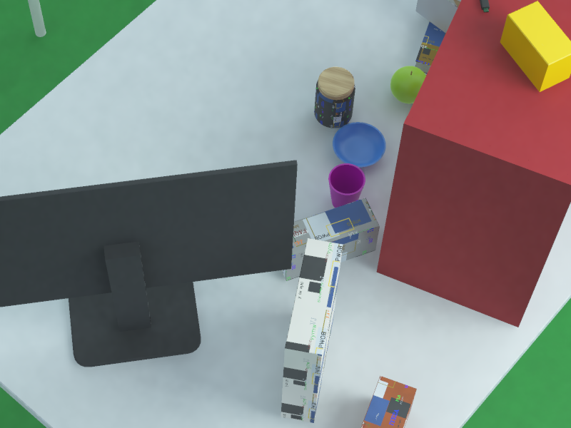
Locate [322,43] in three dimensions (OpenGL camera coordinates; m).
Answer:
(0.072, 0.336, -2.653)

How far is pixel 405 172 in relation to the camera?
6.868 ft

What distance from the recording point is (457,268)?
2275mm

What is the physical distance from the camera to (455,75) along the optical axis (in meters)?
2.030

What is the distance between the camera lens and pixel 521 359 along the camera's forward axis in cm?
313.0

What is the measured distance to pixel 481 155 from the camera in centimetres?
197.2

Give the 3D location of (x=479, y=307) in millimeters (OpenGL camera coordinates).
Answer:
(340, -165, -2359)

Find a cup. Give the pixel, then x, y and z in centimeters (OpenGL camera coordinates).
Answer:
[345, 184], at (11.1, 5.4, -247.0)

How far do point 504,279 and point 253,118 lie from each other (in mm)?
608

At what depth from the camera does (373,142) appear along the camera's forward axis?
2.536 meters

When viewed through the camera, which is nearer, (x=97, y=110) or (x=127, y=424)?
(x=127, y=424)

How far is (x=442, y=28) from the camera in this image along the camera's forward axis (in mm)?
2632

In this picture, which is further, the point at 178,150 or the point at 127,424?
the point at 178,150

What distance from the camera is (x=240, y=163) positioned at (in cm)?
251.2

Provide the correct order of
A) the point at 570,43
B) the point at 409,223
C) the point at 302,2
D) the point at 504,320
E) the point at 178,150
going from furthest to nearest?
1. the point at 302,2
2. the point at 178,150
3. the point at 504,320
4. the point at 409,223
5. the point at 570,43

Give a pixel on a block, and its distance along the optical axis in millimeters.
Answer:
(537,46), 1974 millimeters

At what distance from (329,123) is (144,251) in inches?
21.64

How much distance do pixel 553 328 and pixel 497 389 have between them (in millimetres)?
211

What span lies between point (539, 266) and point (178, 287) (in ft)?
2.081
